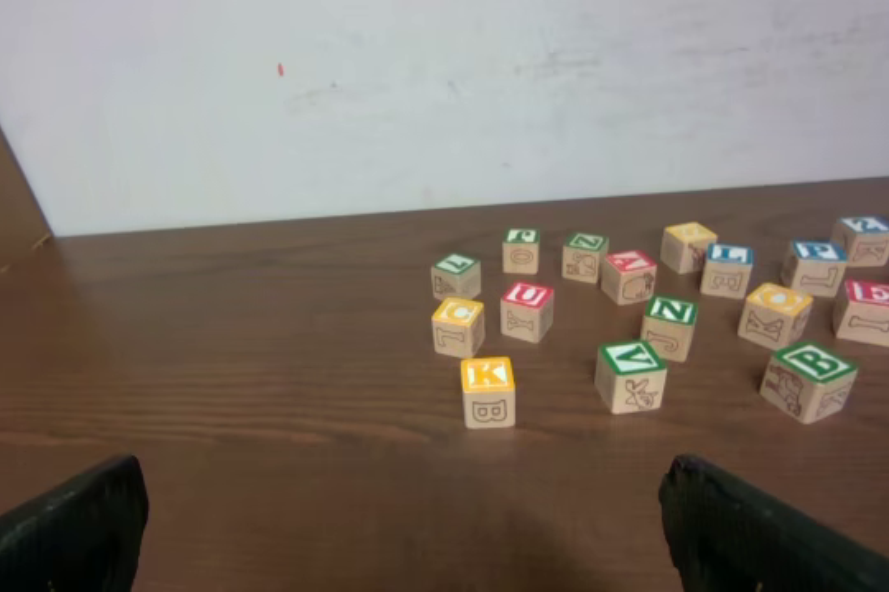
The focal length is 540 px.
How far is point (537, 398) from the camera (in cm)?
33.7
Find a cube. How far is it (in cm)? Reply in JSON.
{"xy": [488, 383], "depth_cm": 31.0}
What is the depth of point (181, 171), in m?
0.63
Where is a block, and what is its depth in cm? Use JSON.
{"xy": [807, 383], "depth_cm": 28.5}
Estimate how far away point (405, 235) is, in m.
0.56
